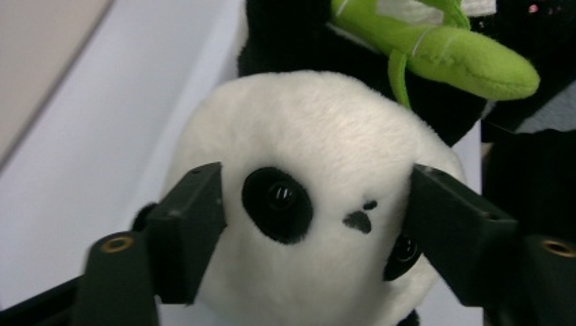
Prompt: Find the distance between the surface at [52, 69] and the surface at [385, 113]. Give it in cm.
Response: 23.1 cm.

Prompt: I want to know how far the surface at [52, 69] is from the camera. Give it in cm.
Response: 20.5 cm.

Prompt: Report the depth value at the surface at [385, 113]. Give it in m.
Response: 0.094 m.

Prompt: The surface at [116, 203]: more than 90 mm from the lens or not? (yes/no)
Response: Yes.

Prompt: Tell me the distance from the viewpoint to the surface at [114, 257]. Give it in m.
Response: 0.059 m.

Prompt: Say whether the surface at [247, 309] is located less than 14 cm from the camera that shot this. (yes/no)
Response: Yes.

